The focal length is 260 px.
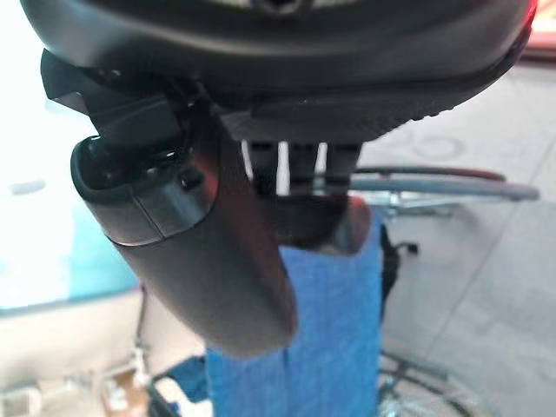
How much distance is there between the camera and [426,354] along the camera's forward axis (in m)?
0.710

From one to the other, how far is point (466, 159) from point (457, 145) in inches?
1.53

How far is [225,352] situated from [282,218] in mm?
57

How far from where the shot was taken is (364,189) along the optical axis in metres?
0.373

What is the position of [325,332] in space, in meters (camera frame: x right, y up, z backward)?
(0.070, -0.166, -0.381)

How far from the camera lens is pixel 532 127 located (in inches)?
20.82

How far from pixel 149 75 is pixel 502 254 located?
0.752 metres

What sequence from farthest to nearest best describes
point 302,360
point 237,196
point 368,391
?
point 368,391, point 302,360, point 237,196

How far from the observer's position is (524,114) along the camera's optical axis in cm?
53.6

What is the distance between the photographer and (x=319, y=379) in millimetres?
372

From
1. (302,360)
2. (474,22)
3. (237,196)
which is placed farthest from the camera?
(302,360)

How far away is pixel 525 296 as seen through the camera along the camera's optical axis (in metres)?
0.557

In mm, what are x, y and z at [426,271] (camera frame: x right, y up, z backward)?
(393, -143, -696)

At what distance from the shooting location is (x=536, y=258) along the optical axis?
21.27 inches

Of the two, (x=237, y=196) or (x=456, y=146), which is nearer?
(x=237, y=196)

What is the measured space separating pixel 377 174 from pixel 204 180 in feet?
1.247

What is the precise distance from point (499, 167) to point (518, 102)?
13.4cm

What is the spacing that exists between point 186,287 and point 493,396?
813 mm

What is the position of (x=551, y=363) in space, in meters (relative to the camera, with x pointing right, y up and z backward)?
(0.568, -0.303, -0.531)

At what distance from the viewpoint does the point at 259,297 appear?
7.5 cm

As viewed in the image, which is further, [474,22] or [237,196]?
[237,196]

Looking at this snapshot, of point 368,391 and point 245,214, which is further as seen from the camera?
point 368,391

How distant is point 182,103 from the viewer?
0.172ft
